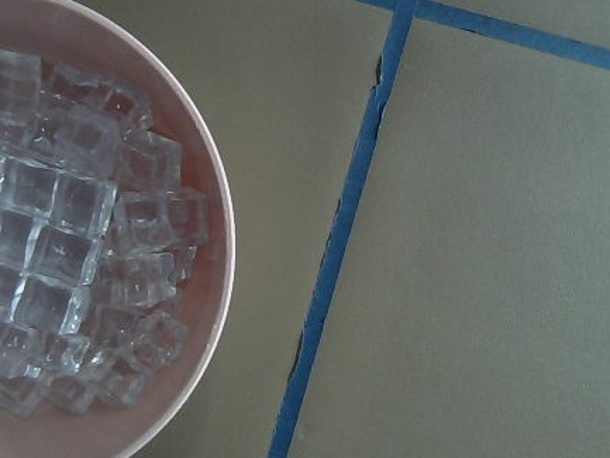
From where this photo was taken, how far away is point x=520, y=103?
0.343 m

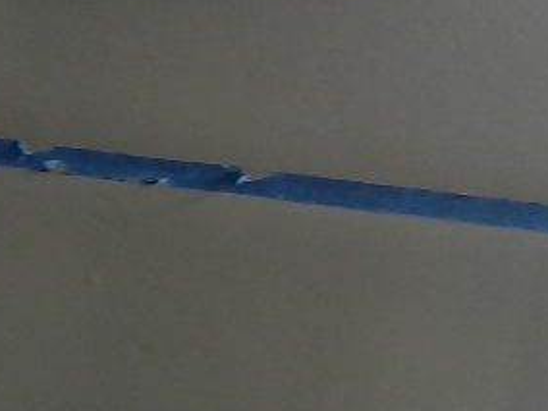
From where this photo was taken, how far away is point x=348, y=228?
0.310 m

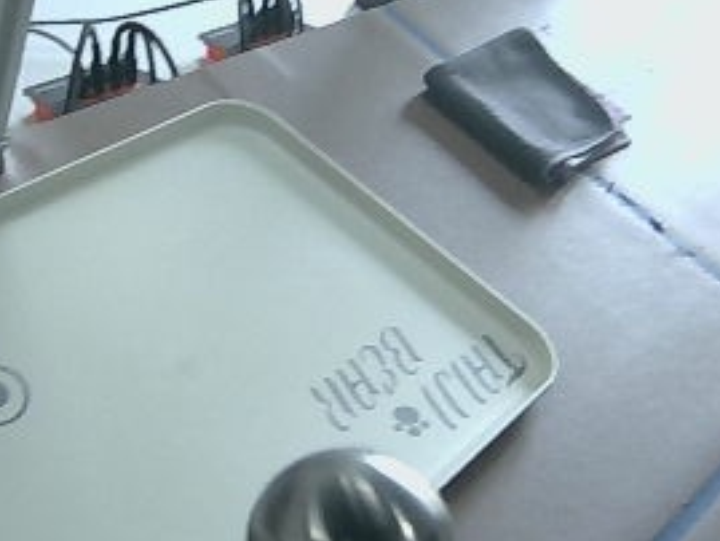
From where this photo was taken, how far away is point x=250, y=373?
0.566 m

